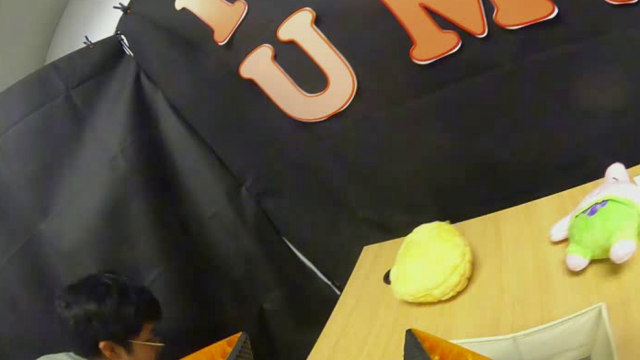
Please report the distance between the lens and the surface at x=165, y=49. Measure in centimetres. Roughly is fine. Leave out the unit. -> 87
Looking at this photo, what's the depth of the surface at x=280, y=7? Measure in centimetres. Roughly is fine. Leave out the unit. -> 66
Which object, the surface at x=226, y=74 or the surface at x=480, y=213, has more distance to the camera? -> surface at x=226, y=74
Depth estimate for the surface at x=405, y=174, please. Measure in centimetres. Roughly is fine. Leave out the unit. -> 79
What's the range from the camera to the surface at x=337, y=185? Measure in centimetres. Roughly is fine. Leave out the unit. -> 93
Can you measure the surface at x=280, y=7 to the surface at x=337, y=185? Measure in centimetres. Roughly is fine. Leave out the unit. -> 62
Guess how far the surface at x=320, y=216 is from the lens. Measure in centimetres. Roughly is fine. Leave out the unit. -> 104
